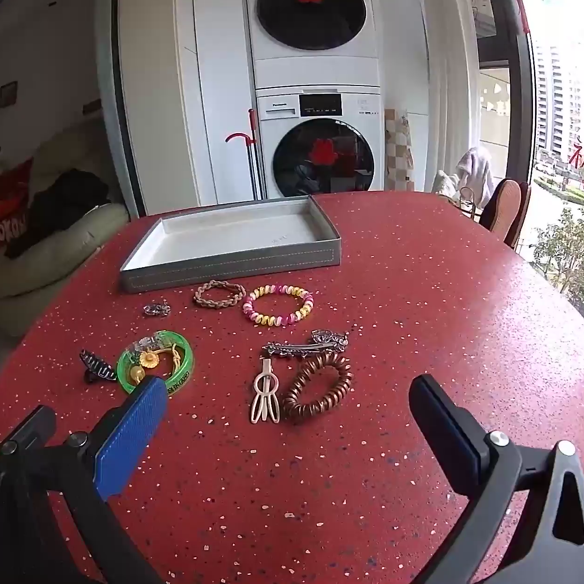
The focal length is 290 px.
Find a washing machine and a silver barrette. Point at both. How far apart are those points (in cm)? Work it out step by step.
Washing machine: pixel (324, 135), depth ≈ 120.3 cm
Silver barrette: pixel (324, 340), depth ≈ 25.0 cm
Difference across the image ≈ 80.9 cm
Depth difference = 120.3 - 25.0 = 95.3 cm
Distance = √(difference across the image² + depth difference²) = √(80.9² + 95.3²) = 125.0 cm
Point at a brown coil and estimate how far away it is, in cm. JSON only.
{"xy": [293, 408], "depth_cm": 18.9}
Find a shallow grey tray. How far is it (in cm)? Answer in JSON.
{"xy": [243, 238], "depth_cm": 45.0}
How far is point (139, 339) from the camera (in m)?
0.276
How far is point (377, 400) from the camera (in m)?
0.199
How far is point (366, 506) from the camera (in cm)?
13.4
